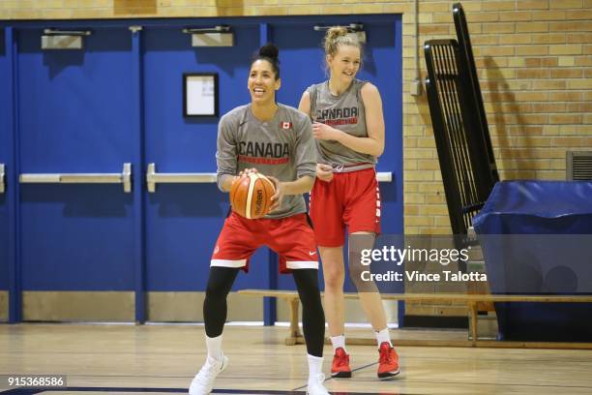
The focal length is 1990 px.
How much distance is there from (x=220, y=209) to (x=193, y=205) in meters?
0.21

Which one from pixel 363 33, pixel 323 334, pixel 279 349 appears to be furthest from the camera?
pixel 363 33

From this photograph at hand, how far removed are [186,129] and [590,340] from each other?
14.3 feet

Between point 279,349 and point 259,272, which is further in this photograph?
point 259,272

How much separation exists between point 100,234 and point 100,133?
0.81m

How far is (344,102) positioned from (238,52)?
5.26 metres

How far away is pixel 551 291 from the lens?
12470 millimetres

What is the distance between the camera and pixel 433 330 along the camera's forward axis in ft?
48.9

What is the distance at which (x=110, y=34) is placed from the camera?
1582 cm

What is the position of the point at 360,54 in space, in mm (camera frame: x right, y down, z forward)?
(332, -736, 10286)

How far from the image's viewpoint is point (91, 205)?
15927mm

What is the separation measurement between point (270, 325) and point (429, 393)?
6.20 m

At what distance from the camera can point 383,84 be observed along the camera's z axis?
15329 millimetres

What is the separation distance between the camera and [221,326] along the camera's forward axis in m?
8.93

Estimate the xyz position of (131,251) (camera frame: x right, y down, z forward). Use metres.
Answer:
(-1.32, 0.43, 15.90)

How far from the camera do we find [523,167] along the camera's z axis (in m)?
14.8

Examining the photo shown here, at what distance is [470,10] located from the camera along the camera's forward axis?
48.2 feet

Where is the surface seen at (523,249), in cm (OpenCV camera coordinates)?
(142, 32, 1239)

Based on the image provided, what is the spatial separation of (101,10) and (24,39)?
2.74 feet

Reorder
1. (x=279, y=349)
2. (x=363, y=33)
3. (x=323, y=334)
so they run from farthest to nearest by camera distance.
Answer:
1. (x=363, y=33)
2. (x=279, y=349)
3. (x=323, y=334)

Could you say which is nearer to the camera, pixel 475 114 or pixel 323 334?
pixel 323 334

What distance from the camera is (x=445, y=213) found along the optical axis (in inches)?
584

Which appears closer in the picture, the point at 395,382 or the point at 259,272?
the point at 395,382
